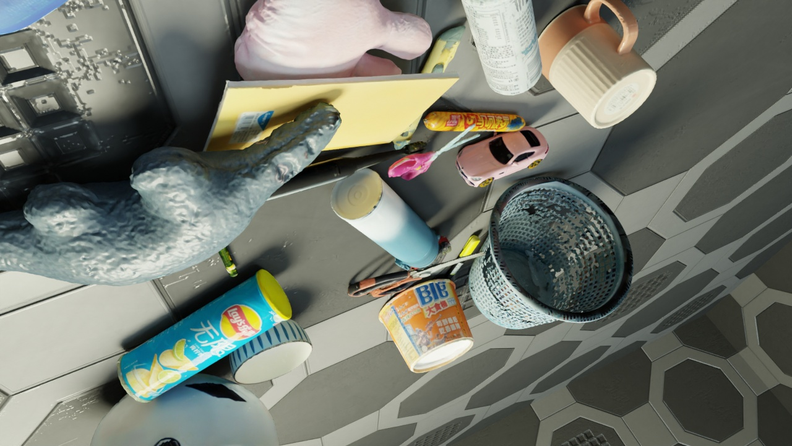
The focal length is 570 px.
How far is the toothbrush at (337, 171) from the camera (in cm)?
60.1
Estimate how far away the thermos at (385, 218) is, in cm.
71.5
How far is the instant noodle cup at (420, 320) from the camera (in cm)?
99.2
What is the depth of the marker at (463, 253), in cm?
95.7
